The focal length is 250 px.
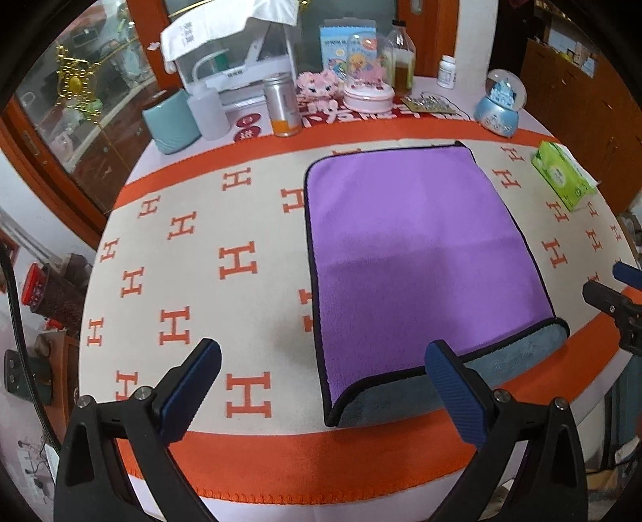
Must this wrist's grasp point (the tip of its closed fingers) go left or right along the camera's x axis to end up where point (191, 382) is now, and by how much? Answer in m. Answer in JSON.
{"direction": "left", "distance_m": 0.050}

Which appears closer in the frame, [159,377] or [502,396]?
[502,396]

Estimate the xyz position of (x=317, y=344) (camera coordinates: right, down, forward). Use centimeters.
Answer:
(-0.2, 6.8, 22.4)

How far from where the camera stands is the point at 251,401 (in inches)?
8.06

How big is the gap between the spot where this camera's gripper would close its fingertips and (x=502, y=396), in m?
0.096

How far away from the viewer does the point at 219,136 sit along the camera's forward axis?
0.419 m

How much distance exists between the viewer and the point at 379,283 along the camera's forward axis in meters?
0.243

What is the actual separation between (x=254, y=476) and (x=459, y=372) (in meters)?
0.212

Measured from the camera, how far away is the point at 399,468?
16.2 centimetres

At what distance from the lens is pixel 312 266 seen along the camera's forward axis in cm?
26.1

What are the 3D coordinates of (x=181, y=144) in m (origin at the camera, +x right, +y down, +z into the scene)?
(-0.290, -0.266, 0.409)

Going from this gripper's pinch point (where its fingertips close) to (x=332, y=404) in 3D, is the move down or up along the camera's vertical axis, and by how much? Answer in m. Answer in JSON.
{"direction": "down", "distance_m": 0.081}

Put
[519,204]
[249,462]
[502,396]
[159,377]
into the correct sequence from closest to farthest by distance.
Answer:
[502,396]
[249,462]
[159,377]
[519,204]

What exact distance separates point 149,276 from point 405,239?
1.092 ft

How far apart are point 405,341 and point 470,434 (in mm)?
155

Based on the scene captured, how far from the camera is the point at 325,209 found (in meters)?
0.291

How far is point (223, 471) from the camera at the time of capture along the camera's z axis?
0.558ft

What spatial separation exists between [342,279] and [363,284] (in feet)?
0.071

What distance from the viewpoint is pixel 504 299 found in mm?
219

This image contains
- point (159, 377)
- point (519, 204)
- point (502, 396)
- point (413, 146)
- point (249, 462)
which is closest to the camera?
point (502, 396)

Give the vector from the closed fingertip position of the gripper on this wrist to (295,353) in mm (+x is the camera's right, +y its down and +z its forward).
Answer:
(-22, 42, 93)

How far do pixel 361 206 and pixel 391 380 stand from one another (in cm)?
19.8

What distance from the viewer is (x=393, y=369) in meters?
0.204

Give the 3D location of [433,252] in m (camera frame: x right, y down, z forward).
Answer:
(0.126, -0.022, 0.252)

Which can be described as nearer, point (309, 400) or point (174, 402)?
point (174, 402)

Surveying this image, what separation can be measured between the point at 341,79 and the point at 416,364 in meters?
0.513

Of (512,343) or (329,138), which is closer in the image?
(512,343)
